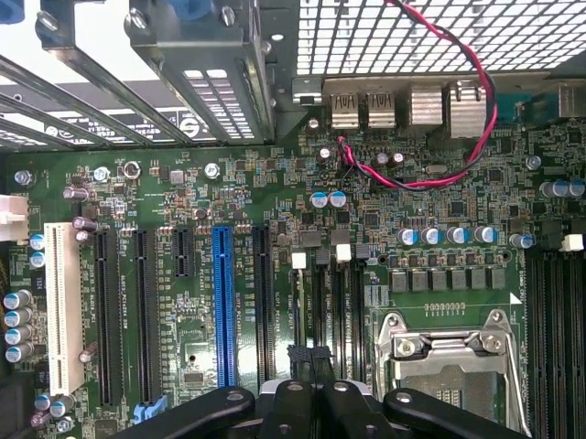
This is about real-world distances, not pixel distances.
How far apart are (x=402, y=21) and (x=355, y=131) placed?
0.073 m

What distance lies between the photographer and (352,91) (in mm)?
169

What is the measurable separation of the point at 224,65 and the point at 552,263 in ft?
0.625

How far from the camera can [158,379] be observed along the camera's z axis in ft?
0.623

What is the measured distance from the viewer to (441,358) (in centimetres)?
18.4

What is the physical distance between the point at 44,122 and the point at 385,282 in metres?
0.171

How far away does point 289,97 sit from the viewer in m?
0.174

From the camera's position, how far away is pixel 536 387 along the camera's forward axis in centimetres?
19.0

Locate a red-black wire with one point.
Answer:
(492, 119)

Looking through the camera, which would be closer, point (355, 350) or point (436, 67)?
point (436, 67)

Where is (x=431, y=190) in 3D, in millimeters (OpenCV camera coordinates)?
(74, -18, 191)

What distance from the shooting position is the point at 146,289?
0.185 meters

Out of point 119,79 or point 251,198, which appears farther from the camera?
point 251,198

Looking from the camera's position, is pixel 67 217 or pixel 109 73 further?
pixel 67 217

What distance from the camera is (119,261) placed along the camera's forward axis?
0.624ft

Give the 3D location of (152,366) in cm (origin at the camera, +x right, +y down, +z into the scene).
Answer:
(-7.3, 7.5, 18.8)

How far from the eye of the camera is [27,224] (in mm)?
187

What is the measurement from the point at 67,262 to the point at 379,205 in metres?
0.162
